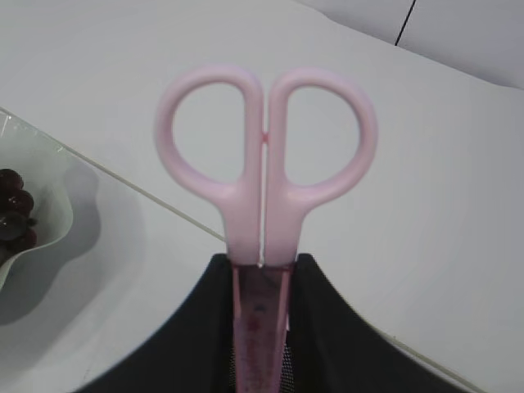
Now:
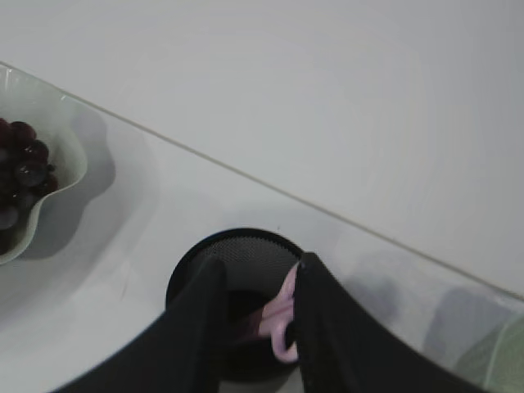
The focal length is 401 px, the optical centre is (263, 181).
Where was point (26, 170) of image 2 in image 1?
[5, 222]
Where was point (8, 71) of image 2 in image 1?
[7, 118]
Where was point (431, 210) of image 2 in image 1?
[433, 304]
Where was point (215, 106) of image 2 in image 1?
[214, 173]
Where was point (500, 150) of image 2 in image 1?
[501, 246]
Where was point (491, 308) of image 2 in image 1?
out of view
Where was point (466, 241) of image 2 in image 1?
[470, 344]
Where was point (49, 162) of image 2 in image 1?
[31, 215]
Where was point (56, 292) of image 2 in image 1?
[12, 365]
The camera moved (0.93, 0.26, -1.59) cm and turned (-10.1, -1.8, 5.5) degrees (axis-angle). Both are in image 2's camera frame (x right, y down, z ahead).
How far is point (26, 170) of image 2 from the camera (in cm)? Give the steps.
In image 1: (5, 222)
Lens distortion: small
Corrected for the turn = (5, 222) rotated by (10.1, 1.8, -5.5) degrees = (26, 174)
Shift in y = 174 - 170 = 4 px, too small to triangulate
Depth by eye ≈ 27.8 cm
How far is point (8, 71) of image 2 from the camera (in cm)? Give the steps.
In image 1: (7, 118)
Lens distortion: small
Corrected for the turn = (7, 118) rotated by (10.1, 1.8, -5.5) degrees = (7, 70)
Shift in x = 7 - 8 = -1 px, too small to triangulate
Depth by eye ≈ 36.6 cm
